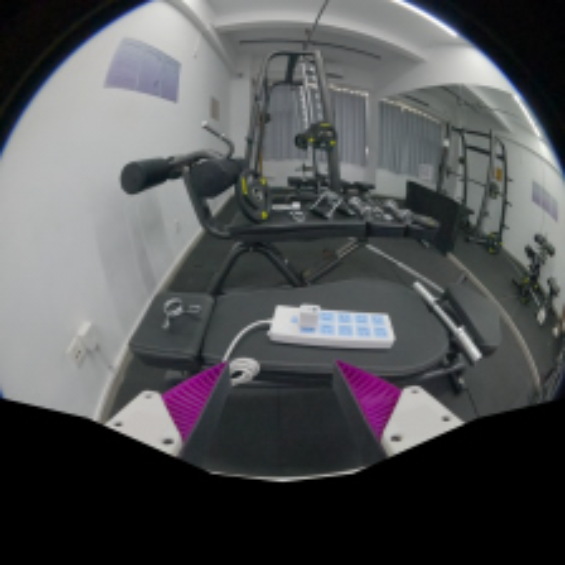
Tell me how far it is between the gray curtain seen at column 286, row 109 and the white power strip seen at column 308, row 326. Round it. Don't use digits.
One hundred seventy-seven inches

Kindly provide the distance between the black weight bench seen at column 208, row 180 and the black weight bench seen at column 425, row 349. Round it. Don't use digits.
Thirty-three inches

